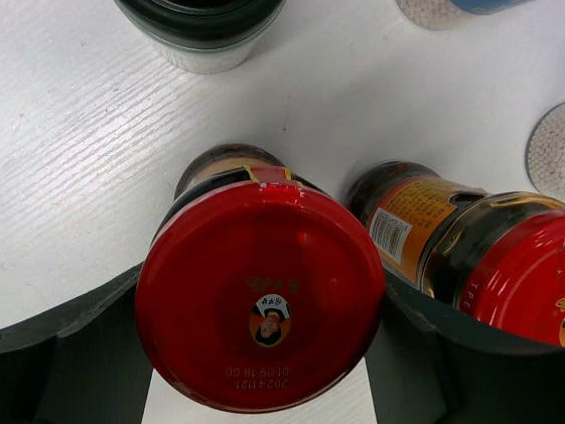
Can you tell how far the spot at <442, 232> is from the camera? [inches] No need to be exact.
Answer: Approximately 6 in.
Depth comparison between the spot at <227, 57> and the spot at <523, 293>: which is farther?
Answer: The spot at <227, 57>.
What's the camera's distance to the spot at <514, 280>? [inches] No need to be exact.
Answer: Approximately 4 in.
Which of the spot at <125, 77> and the spot at <160, 415> is at the front, depth-wise?
Answer: The spot at <125, 77>.
